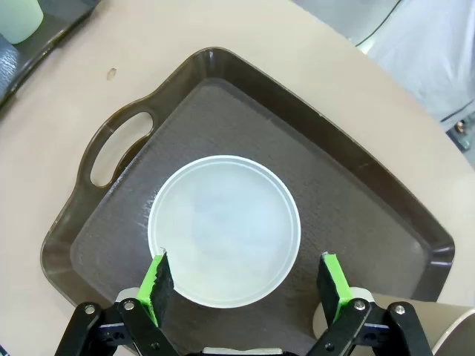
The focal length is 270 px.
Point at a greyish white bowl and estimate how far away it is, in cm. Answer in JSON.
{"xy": [223, 231], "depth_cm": 22.7}
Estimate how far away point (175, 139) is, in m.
0.256
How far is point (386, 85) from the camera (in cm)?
30.8
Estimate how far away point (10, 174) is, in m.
0.225
